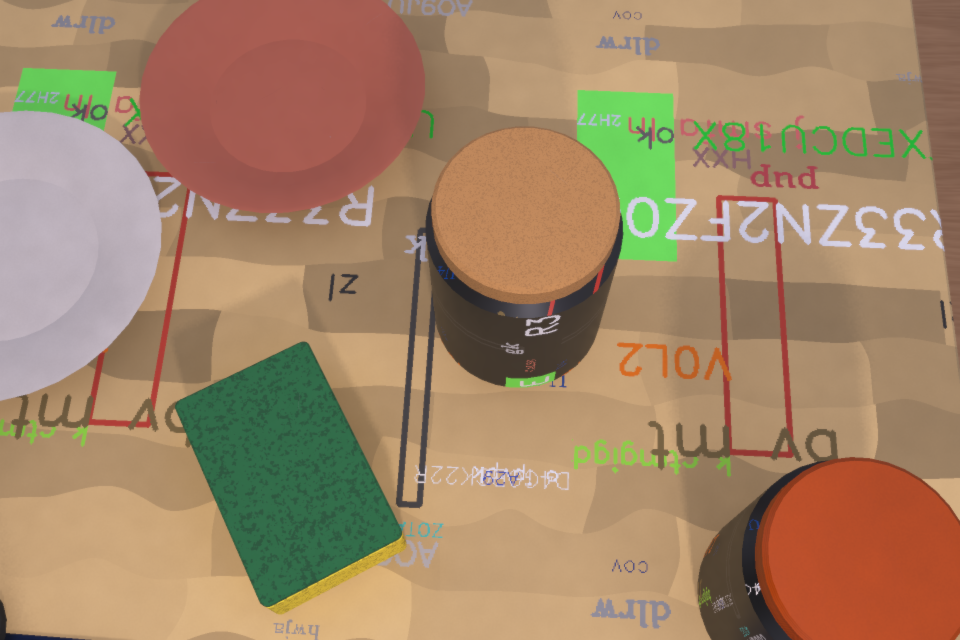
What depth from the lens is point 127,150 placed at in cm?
58.3

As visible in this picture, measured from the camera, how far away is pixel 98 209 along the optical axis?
0.579m

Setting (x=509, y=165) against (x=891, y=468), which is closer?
(x=891, y=468)

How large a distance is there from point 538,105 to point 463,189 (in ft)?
0.590

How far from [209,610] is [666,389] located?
0.839ft

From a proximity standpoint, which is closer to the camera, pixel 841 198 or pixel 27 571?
pixel 27 571

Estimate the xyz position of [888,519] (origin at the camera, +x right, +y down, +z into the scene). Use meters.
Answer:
(0.158, 0.077, 0.401)

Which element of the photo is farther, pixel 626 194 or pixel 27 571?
pixel 626 194

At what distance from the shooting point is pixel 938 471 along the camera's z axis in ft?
1.735

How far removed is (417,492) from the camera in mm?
525

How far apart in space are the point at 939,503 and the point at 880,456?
0.131 meters

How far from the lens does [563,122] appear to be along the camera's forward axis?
0.607 metres

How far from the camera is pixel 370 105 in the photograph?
0.605 meters

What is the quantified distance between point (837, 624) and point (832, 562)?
2.3 cm

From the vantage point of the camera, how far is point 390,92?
1.972 feet

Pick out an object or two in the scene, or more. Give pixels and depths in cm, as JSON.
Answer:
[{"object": "sponge", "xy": [289, 478], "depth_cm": 48.9}]

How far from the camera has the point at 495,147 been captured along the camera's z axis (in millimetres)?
458

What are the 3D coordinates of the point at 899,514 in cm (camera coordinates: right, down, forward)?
(16.3, 7.5, 40.2)
